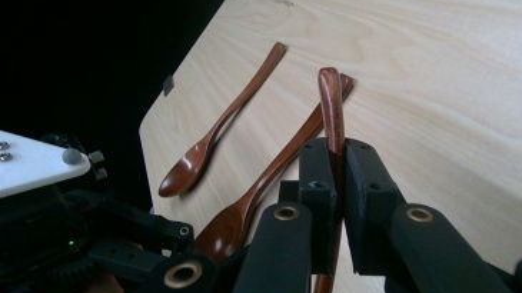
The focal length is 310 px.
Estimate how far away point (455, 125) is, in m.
0.15
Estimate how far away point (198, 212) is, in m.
0.27
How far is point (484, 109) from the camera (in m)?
0.15
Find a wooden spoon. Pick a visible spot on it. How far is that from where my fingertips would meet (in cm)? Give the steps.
Where the fingertips would meet: at (327, 158), depth ≈ 11.2 cm
Wooden spoon: at (186, 172), depth ≈ 29.1 cm
Forward = object depth − fingertip depth = 29.1 − 11.2 = 17.9 cm
Right of the fingertips ≈ -11.7 cm
Down from the fingertips ≈ 2.4 cm
Distance = √(forward² + right² + down²) = √(17.9² + (-11.7)² + 2.4²) = 21.5 cm
